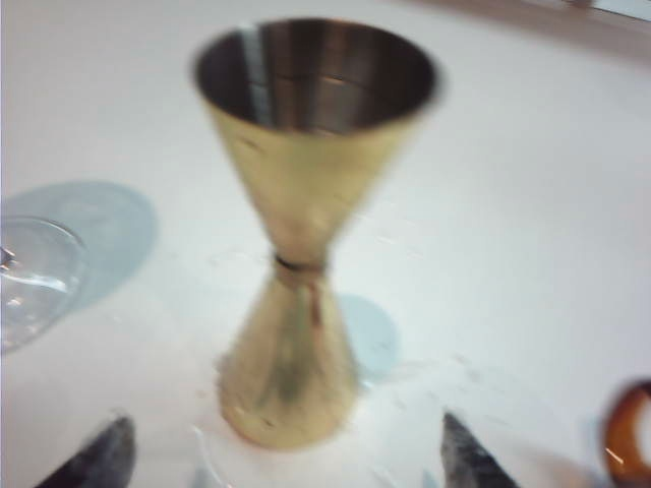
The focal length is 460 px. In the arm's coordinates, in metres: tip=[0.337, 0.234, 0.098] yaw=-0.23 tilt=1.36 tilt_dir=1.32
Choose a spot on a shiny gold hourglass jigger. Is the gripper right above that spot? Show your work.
Shiny gold hourglass jigger: pixel (306, 225)
Spot straight below the gripper: below the picture
Gap right in the picture ≈ 0.000 m
Gap up in the picture ≈ 0.023 m
Picture right, in the arm's axes = (cos(yaw), sin(yaw)) = (cos(-0.23), sin(-0.23)) = (0.974, -0.228)
Picture up, in the arm's axes = (-sin(yaw), cos(yaw)) = (0.228, 0.974)
Move = gap right · picture right + gap up · picture up = 0.000 · (0.974, -0.228) + 0.023 · (0.228, 0.974) = (0.005, 0.022) m
Goal = tip + move = (0.337, 0.234) + (0.005, 0.022) = (0.342, 0.256) m
Length of the move = √(0.005² + 0.022²) = 0.023 m
Lined up (within 0.02 m)? 0.023 ≥ 0.02, so no
